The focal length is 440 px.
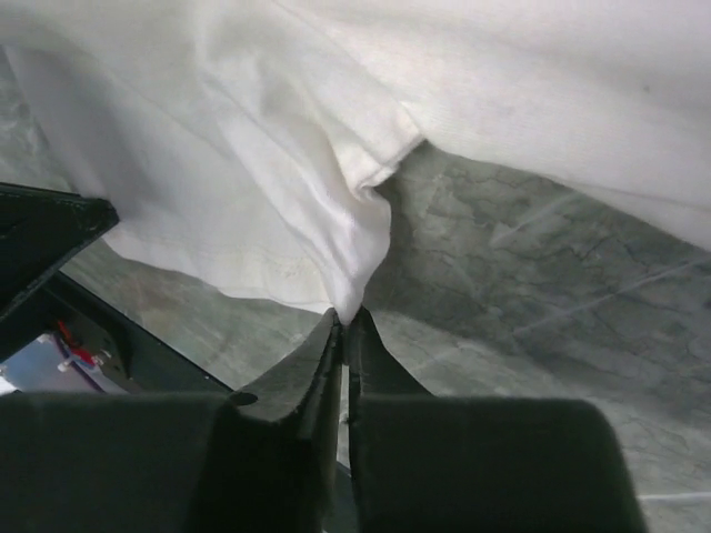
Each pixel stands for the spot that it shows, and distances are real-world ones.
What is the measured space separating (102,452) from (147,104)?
15.5 centimetres

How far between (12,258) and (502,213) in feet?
0.64

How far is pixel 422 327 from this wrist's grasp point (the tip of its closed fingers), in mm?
27

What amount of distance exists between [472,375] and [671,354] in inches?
2.47

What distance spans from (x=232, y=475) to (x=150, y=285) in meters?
0.24

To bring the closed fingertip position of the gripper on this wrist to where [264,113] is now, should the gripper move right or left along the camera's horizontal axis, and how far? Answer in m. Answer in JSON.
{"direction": "left", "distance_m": 0.022}

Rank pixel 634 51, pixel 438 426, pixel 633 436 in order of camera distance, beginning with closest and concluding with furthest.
1. pixel 438 426
2. pixel 634 51
3. pixel 633 436

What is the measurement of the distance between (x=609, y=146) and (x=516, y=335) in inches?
2.77

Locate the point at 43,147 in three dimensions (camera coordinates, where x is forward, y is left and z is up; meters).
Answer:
(0.215, 0.160, 0.058)

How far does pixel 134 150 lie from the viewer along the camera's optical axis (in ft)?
0.57

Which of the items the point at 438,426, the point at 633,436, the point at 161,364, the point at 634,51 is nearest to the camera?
the point at 438,426

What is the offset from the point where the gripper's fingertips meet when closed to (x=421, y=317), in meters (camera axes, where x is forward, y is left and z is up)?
(0.003, -0.025, 0.000)

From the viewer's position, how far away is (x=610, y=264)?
0.353ft

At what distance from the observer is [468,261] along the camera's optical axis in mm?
128

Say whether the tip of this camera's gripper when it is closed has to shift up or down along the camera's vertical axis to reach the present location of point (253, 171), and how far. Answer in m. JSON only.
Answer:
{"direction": "up", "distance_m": 0.047}

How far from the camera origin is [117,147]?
18.1 cm

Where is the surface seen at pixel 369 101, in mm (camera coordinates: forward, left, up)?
(103, -1, 39)

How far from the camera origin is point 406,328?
160 mm

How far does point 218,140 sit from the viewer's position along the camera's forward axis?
0.15 metres

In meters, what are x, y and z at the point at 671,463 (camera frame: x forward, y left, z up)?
(0.135, -0.096, -0.063)

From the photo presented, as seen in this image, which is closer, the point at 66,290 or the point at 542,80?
the point at 542,80

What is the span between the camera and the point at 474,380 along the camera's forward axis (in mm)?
158

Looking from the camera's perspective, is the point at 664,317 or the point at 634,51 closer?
the point at 634,51

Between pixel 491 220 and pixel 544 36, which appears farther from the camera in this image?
pixel 491 220

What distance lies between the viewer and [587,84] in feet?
0.26

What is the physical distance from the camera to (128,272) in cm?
25.3
